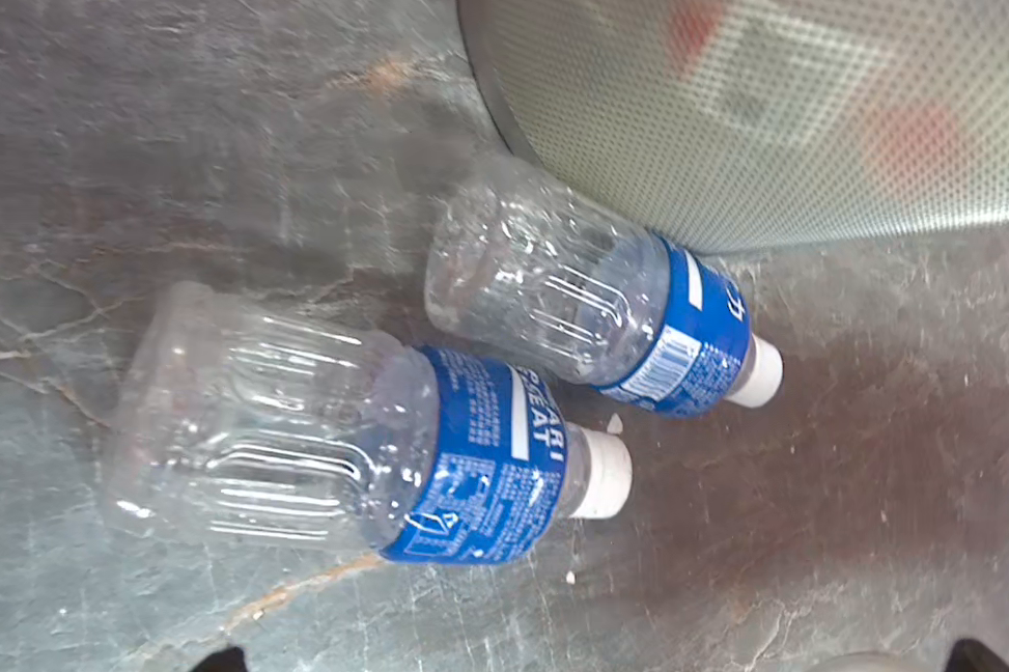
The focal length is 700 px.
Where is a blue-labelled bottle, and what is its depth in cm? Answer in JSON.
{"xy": [551, 279], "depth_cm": 23.5}
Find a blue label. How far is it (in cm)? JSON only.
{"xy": [488, 500], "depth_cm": 21.0}
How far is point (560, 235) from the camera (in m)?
0.236
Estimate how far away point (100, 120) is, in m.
0.214
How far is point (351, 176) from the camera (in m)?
0.258
